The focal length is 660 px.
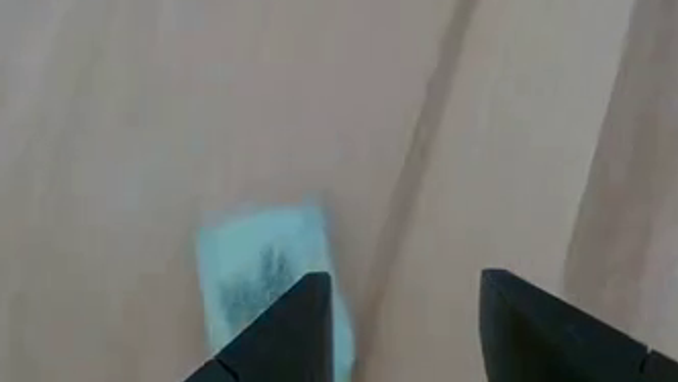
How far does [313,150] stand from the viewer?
16.9 centimetres

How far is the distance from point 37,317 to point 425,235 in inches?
3.89

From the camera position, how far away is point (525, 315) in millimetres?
86

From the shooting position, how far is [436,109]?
171 mm

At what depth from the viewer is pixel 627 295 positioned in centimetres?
17.0

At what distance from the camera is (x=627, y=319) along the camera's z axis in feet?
0.556

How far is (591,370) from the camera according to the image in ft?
0.232

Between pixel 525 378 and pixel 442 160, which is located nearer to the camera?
pixel 525 378

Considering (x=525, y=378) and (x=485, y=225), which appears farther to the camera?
(x=485, y=225)

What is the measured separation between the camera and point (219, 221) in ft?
0.548

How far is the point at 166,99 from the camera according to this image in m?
0.168

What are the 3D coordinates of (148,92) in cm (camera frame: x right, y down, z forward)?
(-4.9, -2.5, 16.8)

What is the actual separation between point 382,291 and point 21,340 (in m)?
0.090

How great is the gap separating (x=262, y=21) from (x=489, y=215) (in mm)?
77

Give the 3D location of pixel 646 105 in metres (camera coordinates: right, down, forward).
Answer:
(0.081, -0.023, 0.173)

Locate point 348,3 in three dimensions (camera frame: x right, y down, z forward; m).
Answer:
(0.002, -0.049, 0.172)

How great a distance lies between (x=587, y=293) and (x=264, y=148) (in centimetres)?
9.0

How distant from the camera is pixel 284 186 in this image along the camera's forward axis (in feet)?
0.552

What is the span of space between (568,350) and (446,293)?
0.304 ft
